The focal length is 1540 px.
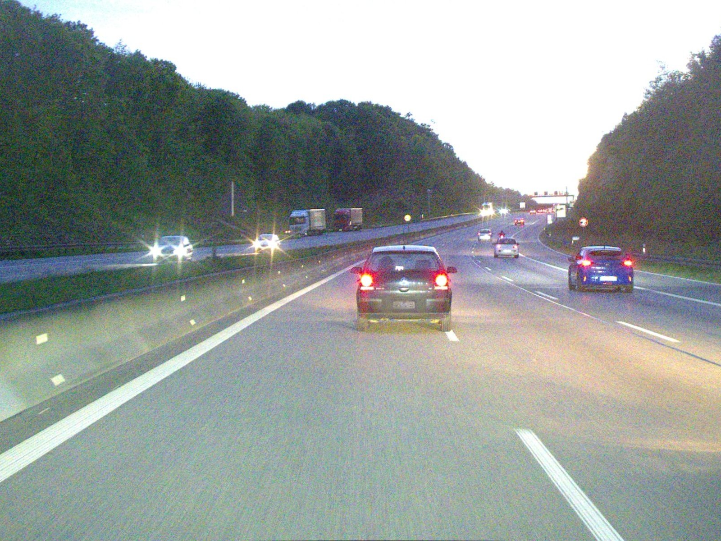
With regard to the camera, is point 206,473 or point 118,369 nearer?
point 206,473

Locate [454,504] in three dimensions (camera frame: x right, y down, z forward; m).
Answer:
(0.54, 1.34, 8.92)

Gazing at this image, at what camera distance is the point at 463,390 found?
51.8 feet

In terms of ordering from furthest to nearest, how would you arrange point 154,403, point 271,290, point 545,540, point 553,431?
1. point 271,290
2. point 154,403
3. point 553,431
4. point 545,540

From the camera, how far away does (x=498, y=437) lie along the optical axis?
12.0 m

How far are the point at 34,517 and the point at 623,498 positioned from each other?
11.4ft

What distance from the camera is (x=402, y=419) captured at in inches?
519

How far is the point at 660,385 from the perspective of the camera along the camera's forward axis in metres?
16.7

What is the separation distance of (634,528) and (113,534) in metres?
2.74

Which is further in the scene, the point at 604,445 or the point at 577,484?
the point at 604,445

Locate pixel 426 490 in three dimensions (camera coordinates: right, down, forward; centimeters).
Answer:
(40, 134, 948)

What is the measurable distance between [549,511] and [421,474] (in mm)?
1544

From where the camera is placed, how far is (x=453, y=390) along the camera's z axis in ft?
51.8

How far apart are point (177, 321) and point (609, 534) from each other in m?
15.5

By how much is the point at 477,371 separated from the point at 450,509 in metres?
9.23

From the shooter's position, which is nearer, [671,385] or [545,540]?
[545,540]

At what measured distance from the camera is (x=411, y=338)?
934 inches

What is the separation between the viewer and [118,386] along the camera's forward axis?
51.7 ft

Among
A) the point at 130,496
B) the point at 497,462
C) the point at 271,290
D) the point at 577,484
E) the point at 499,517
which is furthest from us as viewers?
the point at 271,290

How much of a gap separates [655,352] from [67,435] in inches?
454

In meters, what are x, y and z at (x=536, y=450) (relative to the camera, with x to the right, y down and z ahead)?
(1.29, 1.30, 11.24)

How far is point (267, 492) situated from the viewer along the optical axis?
9.31 metres

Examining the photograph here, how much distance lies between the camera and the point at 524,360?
64.4 ft
